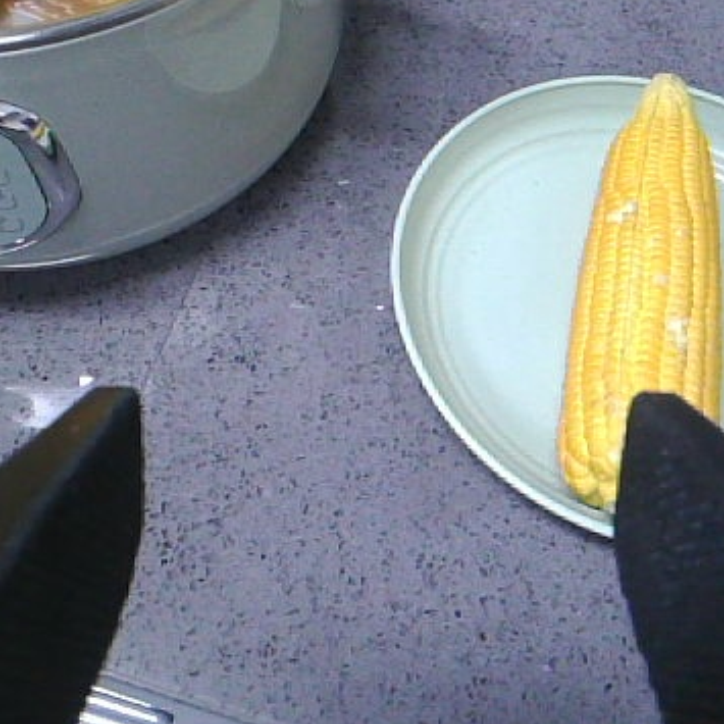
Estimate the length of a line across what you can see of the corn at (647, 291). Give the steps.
Physical span ≈ 4.9 cm
Endpoints: (578, 284), (720, 300)
Span in pixels = sqrt((720 - 578)^2 + (300 - 284)^2) = 143 px
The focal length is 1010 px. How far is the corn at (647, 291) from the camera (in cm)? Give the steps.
Distance from the camera = focal length * physical span / span in pixels = 1010 * 4.9 / 143 = 34.6 cm
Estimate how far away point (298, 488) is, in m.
0.35
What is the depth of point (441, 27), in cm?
48.0
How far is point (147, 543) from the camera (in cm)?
34.0
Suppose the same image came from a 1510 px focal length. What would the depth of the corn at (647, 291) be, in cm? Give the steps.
Distance from the camera = focal length * physical span / span in pixels = 1510 * 4.9 / 143 = 51.7 cm
